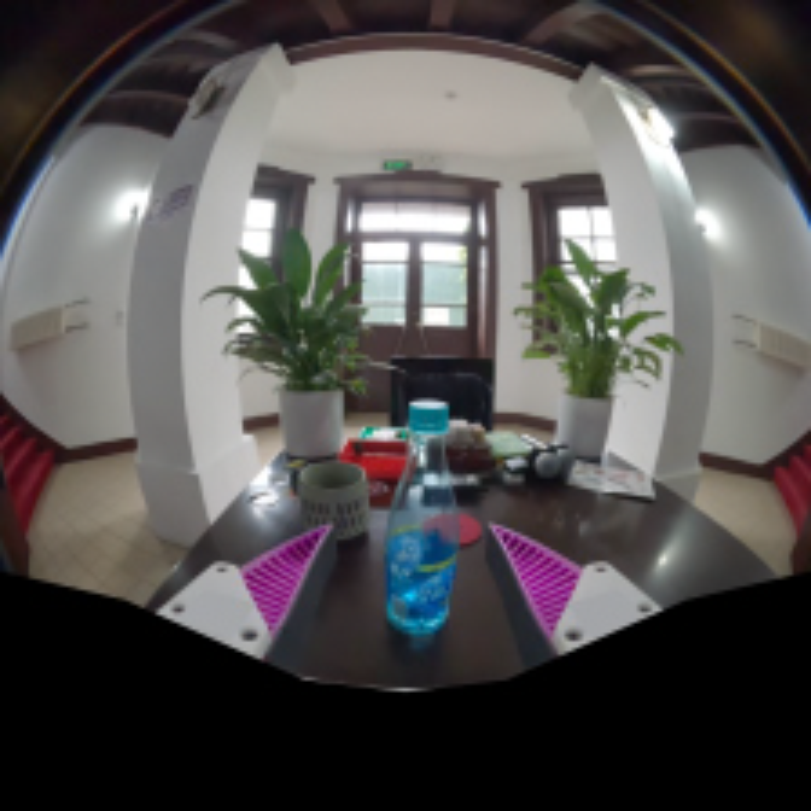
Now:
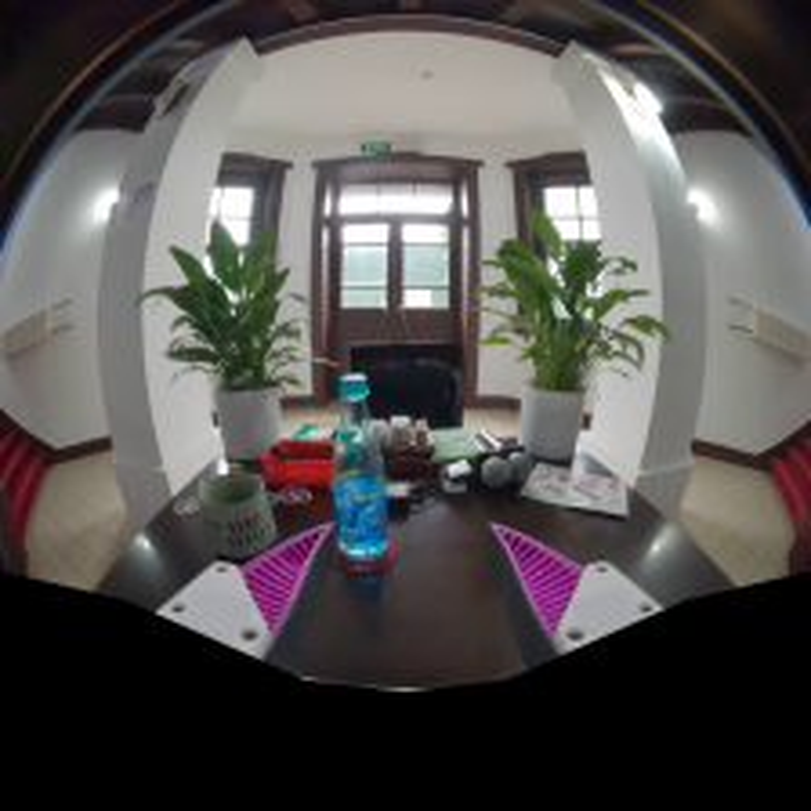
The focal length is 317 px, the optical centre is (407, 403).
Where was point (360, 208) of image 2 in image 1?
[380, 225]
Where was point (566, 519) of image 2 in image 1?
[608, 501]
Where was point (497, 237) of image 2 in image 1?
[514, 257]
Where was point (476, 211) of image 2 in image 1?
[493, 231]
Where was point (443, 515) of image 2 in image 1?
[505, 501]
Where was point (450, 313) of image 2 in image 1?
[468, 331]
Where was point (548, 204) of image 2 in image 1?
[562, 225]
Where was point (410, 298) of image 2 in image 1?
[429, 316]
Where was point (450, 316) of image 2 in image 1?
[468, 334]
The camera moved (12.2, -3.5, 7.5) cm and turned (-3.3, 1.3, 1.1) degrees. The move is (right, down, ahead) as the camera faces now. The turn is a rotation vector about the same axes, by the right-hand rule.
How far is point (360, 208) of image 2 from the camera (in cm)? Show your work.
In image 1: (380, 225)
Lens distortion: too large to triangulate
Estimated depth ≈ 338.5 cm
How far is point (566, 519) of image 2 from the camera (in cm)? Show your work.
In image 1: (608, 501)
Lens distortion: too large to triangulate
Estimated depth ≈ 44.4 cm
